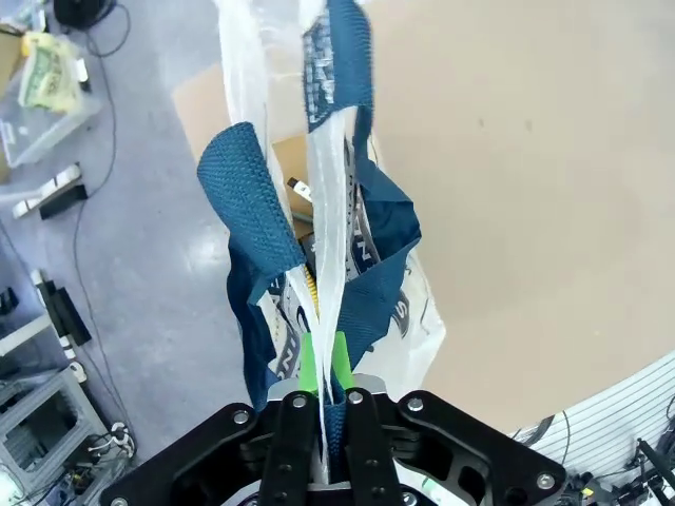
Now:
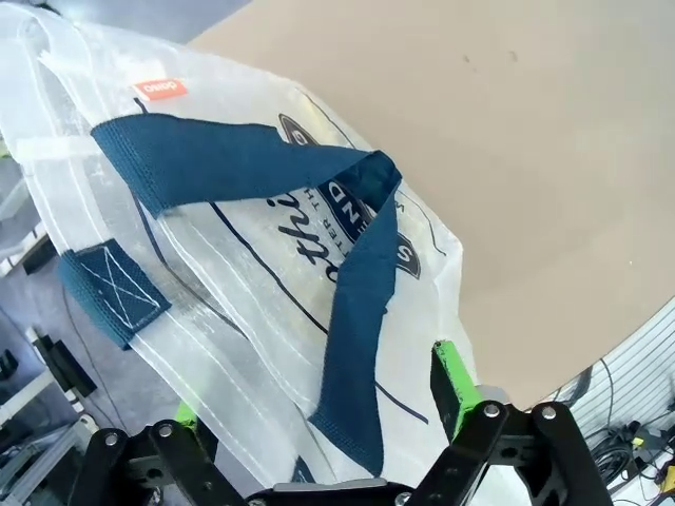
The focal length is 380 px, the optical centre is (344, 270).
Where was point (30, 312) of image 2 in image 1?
[38, 256]
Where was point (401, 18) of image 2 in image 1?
[426, 73]
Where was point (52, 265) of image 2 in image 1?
[69, 213]
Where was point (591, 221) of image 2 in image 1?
[568, 292]
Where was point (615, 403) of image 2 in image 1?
[570, 452]
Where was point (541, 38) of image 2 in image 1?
[559, 111]
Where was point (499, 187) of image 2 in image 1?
[486, 248]
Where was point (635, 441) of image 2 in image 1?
[585, 491]
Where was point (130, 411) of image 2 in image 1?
[119, 367]
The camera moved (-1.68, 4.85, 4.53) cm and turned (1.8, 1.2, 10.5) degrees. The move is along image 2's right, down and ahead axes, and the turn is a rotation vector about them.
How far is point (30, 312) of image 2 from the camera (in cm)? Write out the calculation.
Same point in image 1: (38, 256)
Lens distortion: too large to triangulate
Depth ~ 131.8 cm
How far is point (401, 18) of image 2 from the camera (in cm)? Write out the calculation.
Same point in image 1: (426, 73)
Lens distortion: too large to triangulate
Depth ~ 33.6 cm
